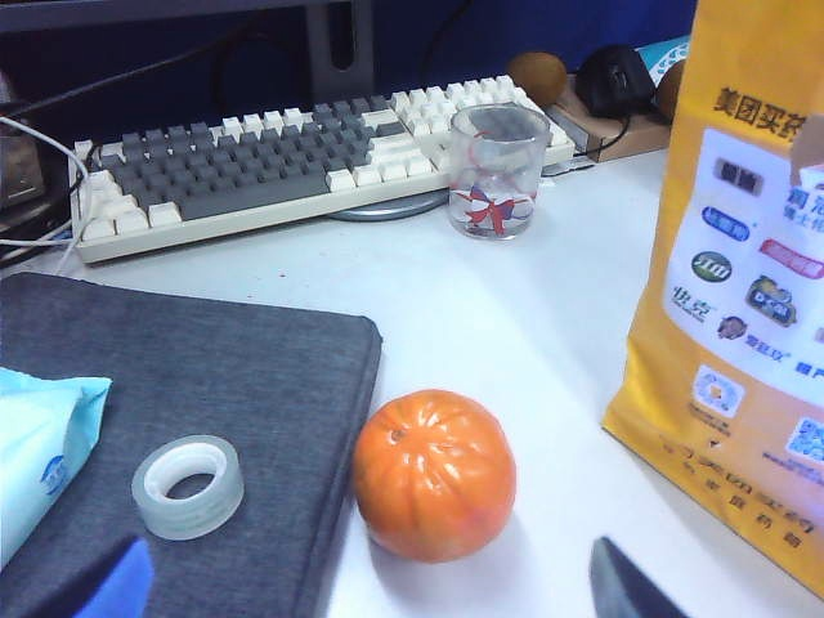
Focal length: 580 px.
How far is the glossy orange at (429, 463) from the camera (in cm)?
24.7
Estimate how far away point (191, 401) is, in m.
0.33
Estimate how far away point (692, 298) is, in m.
0.24
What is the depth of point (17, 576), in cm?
25.2
